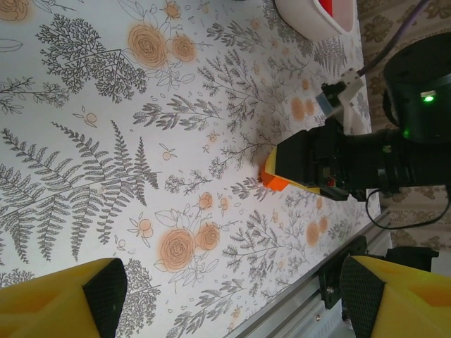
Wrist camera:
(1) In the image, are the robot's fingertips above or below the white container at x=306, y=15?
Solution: In the image, the robot's fingertips are below the white container at x=306, y=15.
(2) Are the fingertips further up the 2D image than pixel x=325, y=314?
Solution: Yes.
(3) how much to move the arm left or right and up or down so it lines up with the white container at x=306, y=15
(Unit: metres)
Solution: Move the gripper 0.111 m to the right and 0.100 m up.
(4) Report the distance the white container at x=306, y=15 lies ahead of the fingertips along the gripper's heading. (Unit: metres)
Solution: 0.385 m from the fingertips.
